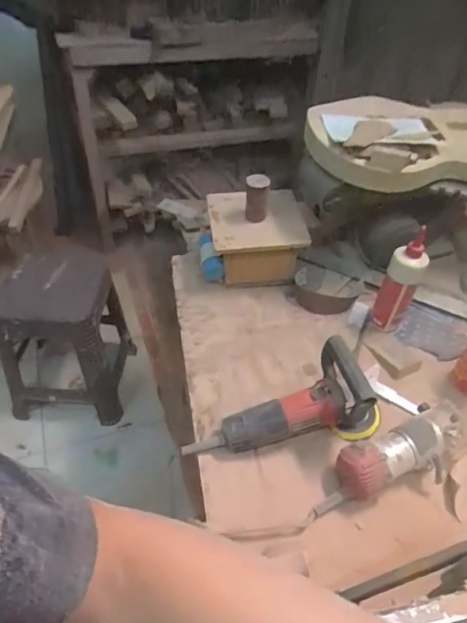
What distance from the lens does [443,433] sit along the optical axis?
0.768 metres

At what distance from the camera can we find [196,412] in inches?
32.12

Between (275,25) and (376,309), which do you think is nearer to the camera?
(376,309)

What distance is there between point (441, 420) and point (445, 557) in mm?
330

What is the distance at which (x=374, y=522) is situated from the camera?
0.704 meters

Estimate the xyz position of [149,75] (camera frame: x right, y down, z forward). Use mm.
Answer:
(-275, -773, 1515)

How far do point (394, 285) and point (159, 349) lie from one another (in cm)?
118.4

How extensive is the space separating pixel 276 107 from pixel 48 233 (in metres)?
1.029

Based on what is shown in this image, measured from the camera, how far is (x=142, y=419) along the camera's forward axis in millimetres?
1617

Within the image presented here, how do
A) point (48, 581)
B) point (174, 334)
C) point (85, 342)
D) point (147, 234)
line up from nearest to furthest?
point (48, 581) → point (85, 342) → point (174, 334) → point (147, 234)

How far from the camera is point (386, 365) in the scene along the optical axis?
0.923m

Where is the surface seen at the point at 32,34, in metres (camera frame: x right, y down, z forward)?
(-0.597, -0.820, 1.369)

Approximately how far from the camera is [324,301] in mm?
1028

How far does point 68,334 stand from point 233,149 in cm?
121.8

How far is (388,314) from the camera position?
0.947 meters

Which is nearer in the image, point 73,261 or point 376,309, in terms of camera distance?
point 376,309

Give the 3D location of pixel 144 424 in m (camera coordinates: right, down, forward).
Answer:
(-0.310, 0.393, 1.604)

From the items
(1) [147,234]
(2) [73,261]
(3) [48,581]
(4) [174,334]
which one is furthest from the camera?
(1) [147,234]

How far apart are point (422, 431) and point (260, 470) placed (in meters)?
0.274

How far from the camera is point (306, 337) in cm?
96.5

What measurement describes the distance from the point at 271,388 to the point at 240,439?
0.533ft

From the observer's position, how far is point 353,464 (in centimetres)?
68.8

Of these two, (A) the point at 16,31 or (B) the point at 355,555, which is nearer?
(B) the point at 355,555
